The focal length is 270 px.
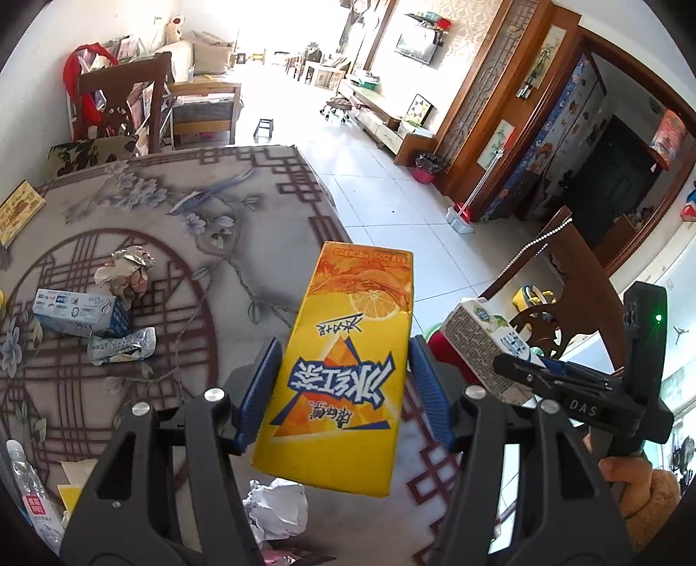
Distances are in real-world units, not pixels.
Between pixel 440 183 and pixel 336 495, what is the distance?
2632mm

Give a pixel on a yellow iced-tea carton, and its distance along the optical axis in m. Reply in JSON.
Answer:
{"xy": [348, 365], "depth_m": 0.108}

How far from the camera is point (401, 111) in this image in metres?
2.660

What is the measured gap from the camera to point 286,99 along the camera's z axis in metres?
2.930

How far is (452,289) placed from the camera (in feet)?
5.236

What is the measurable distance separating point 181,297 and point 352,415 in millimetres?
296

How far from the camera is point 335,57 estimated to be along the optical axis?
3.538 metres

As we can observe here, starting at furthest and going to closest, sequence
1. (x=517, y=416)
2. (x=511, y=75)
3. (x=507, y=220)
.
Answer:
(x=507, y=220), (x=511, y=75), (x=517, y=416)

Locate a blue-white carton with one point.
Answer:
(78, 311)

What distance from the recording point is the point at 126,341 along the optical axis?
0.217 meters

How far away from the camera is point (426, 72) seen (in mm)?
2281

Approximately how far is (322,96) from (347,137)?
1.521 metres

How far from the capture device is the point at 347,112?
2.985 meters

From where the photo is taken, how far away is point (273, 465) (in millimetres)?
79

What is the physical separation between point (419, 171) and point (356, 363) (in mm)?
2548

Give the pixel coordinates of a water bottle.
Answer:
[35,500]

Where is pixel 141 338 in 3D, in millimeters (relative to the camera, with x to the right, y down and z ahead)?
(-231, 74, 232)

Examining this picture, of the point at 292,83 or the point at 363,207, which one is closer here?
the point at 363,207

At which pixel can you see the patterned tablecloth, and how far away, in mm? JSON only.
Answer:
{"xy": [243, 244], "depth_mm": 380}

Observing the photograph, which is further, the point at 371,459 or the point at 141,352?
the point at 141,352

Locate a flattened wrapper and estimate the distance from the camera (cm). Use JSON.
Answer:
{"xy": [122, 346], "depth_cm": 21.1}

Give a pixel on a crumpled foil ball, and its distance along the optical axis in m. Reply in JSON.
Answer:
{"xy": [125, 274], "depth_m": 0.237}

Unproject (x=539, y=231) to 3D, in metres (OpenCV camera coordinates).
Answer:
(2.514, -0.540, 2.793)
